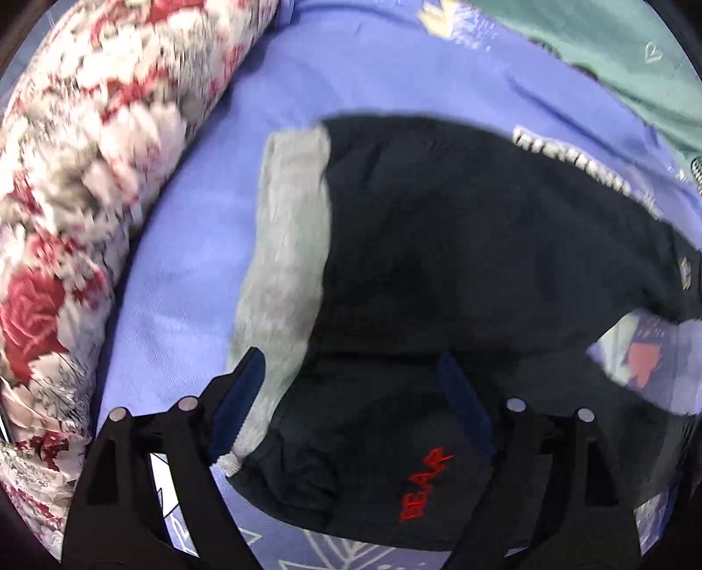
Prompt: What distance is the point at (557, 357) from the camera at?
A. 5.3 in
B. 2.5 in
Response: A

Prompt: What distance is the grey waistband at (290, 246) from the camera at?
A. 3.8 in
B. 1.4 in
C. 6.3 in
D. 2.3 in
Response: C

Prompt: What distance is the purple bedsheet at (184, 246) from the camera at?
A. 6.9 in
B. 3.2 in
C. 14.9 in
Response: A

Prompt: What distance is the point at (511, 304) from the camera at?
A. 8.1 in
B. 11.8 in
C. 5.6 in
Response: C

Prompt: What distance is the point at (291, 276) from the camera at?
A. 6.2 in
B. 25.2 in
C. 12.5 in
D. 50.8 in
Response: A

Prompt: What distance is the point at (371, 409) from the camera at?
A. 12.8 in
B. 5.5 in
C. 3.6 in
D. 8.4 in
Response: B

